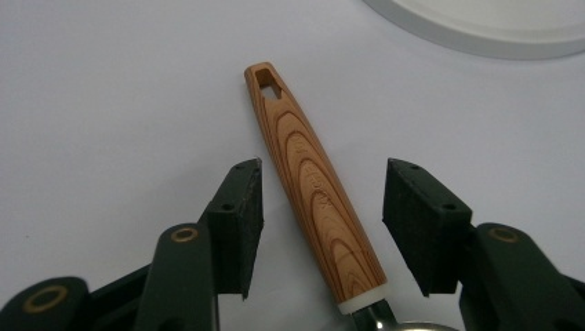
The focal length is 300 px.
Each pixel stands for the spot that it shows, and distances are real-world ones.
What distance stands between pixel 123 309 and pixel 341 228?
2.74 inches

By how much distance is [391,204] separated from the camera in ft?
0.308

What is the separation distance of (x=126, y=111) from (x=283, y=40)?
0.094m

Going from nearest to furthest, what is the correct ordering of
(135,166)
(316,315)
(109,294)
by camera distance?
(109,294), (316,315), (135,166)

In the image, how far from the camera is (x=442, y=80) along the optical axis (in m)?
0.164

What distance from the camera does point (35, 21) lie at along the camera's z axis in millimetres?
180

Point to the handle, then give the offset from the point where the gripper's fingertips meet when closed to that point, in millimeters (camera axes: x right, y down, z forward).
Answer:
(312, 189), offset (-2, 2, 1)

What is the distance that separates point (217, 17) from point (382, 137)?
12.4 centimetres

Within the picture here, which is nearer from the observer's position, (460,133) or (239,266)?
(239,266)

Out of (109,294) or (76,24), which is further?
(76,24)

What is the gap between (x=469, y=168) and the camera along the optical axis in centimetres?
14.1

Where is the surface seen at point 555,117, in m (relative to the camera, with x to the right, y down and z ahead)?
(0.138, -0.025, 0.156)

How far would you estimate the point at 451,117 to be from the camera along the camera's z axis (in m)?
0.153

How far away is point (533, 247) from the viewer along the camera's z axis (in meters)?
0.061

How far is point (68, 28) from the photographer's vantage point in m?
0.177

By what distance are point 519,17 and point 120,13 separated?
0.242 m

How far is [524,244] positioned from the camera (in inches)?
2.43

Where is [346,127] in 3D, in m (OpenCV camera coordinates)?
(0.027, -0.019, 0.150)
